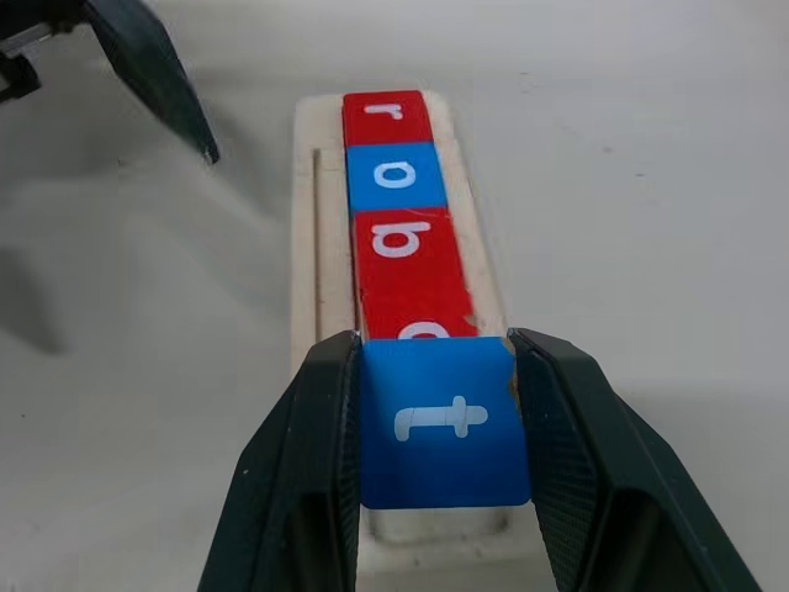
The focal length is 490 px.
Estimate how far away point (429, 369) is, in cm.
8.9
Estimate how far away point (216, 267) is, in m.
0.150
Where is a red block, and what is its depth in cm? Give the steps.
Position in the image: (392, 116)
Edge pixels: (343, 120), (426, 115)
Size in pixels = sqrt((426 - 343)^2 + (120 - 115)^2) = 83 px
Real size: about 3.0 cm
Distance = focal length * real size / size in pixels = 490 * 3.0 / 83 = 17.7 cm
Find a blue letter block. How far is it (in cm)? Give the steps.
Position in the image: (441, 426)
Edge pixels: (441, 338), (446, 506)
Size in pixels = sqrt((446 - 441)^2 + (506 - 338)^2) = 168 px
Real size: about 2.9 cm
Distance = focal length * real size / size in pixels = 490 * 2.9 / 168 = 8.5 cm
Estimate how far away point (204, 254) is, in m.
0.152
